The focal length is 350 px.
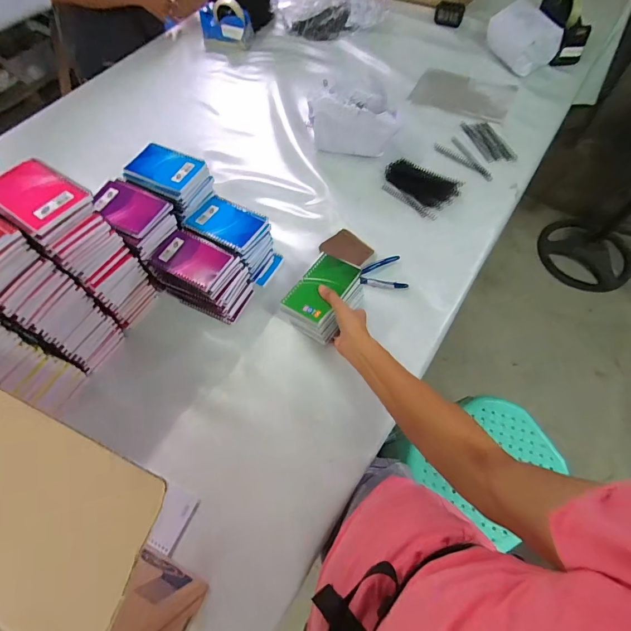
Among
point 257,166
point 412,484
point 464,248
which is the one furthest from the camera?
point 257,166

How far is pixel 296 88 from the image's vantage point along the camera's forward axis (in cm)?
107.8

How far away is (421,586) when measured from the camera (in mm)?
264

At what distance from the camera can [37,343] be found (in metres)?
0.541

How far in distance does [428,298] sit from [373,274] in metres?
0.121

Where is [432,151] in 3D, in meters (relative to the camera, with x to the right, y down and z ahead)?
(0.304, -0.428, 0.914)

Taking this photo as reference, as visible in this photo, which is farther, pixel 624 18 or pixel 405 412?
pixel 624 18

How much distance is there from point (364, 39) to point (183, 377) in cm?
128.3

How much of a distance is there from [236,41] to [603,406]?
206.2 cm

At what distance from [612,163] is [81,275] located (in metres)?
1.829

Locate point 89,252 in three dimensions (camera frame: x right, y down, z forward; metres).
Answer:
(-0.352, -0.098, 0.545)

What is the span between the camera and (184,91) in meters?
1.107

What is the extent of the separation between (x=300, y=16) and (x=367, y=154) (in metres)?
0.700

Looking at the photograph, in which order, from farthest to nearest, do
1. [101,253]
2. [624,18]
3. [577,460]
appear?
[577,460]
[624,18]
[101,253]

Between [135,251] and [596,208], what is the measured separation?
174.4 centimetres

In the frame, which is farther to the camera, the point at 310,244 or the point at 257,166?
the point at 257,166

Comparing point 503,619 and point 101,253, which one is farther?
point 101,253

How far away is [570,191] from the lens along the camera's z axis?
1553mm

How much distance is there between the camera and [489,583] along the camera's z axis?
0.219 m

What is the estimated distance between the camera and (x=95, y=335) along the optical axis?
63.6 centimetres

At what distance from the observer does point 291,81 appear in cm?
110.3

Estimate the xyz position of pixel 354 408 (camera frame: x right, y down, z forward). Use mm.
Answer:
(70, 165, 621)

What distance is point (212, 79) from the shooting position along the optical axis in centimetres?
115.2
